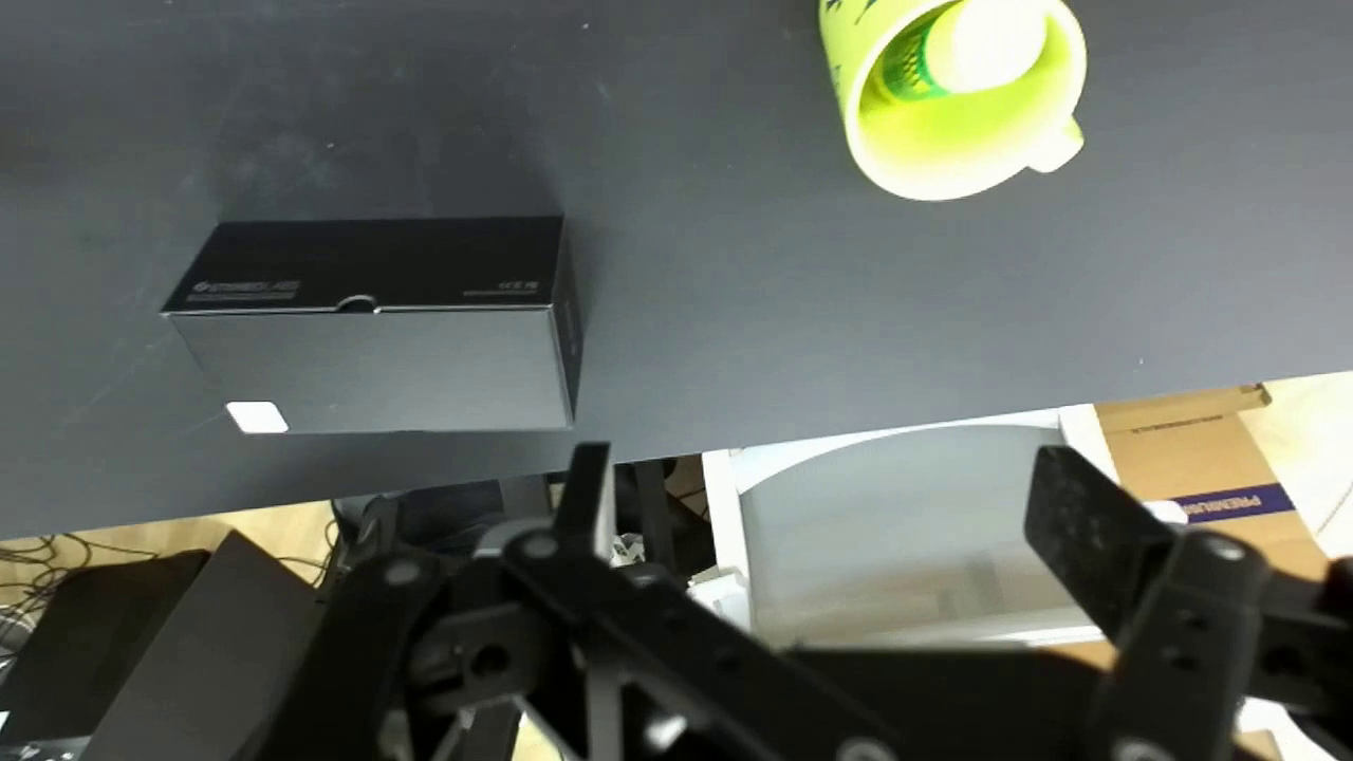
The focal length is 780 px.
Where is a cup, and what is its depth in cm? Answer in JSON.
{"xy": [931, 159], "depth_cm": 32.9}
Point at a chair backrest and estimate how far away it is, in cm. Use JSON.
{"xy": [899, 519], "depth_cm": 102.1}
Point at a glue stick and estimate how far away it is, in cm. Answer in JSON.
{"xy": [983, 49], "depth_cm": 26.2}
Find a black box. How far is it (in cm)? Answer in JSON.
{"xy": [369, 365], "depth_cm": 42.7}
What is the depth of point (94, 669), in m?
2.008
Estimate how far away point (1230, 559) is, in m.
0.112
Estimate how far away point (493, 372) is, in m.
0.433
